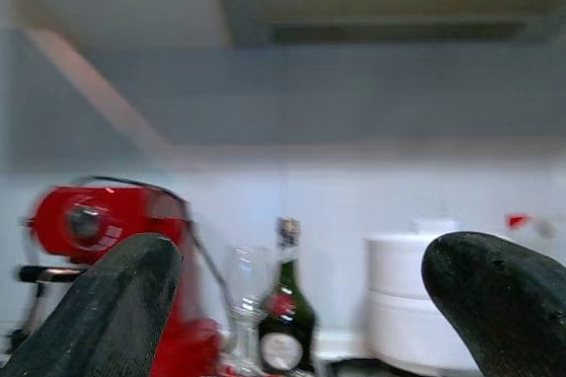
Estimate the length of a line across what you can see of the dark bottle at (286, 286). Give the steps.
Actual size ≈ 22.7 cm
Endpoints: (286, 219), (286, 372)
Size in pixels = 372 − 219 = 153 px
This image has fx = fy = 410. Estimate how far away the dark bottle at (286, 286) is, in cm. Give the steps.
Depth = focal length × actual size ÷ size in pixels = 410 × 22.7 ÷ 153 = 60.8 cm
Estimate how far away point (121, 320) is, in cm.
6.6
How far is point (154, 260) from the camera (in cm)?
8.4
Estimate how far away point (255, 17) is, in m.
0.66
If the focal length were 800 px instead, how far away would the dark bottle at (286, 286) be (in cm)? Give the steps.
Depth = focal length × actual size ÷ size in pixels = 800 × 22.7 ÷ 153 = 118.7 cm
